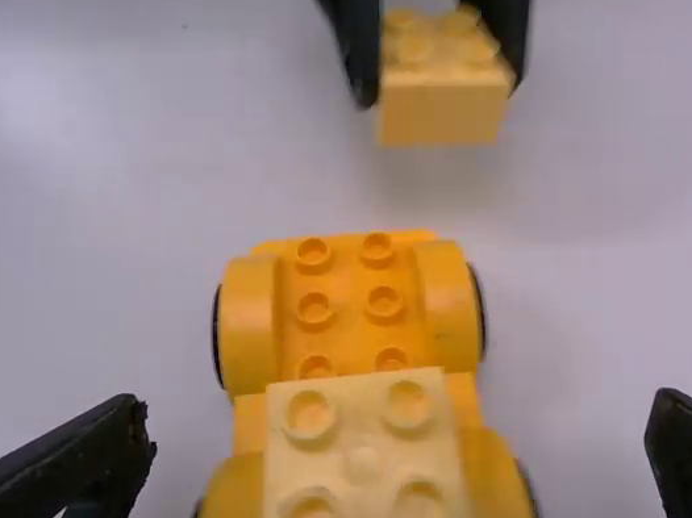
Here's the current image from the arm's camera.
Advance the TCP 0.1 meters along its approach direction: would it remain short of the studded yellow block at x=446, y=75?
No
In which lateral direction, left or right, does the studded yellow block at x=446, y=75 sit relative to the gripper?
Right for the studded yellow block at x=446, y=75.
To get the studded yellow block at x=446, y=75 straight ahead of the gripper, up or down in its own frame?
It's up in the gripper's frame.
